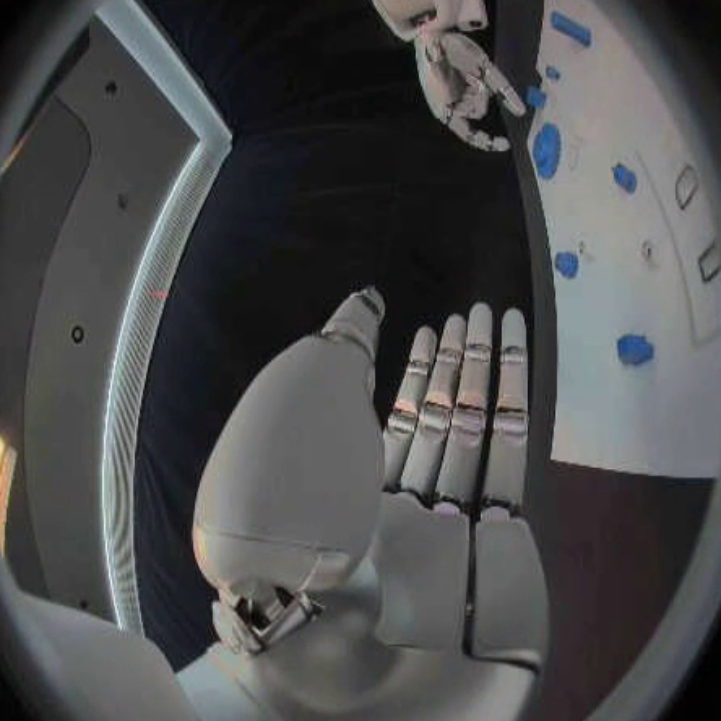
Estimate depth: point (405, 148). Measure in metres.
About 0.725 m.

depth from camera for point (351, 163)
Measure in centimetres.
I'd estimate 77.3 cm.

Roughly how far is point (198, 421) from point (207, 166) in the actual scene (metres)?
Roughly 1.265 m in a straight line.

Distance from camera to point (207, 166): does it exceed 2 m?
No.

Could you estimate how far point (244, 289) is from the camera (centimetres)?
That's 74.7 cm.

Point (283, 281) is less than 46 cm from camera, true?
No.

